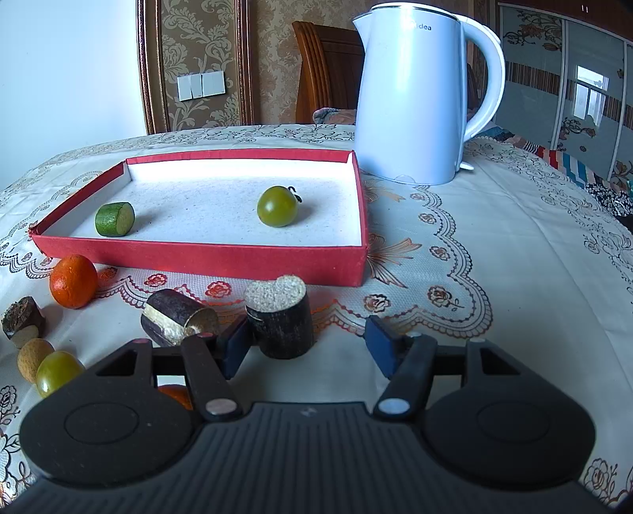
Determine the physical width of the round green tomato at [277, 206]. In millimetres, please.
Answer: 33 millimetres
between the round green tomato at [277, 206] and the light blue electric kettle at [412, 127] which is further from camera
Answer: The light blue electric kettle, it's more distant.
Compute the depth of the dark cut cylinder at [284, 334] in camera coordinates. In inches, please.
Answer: 5.2 inches from the camera.
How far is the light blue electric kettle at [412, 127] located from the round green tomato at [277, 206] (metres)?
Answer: I get 0.201 metres.
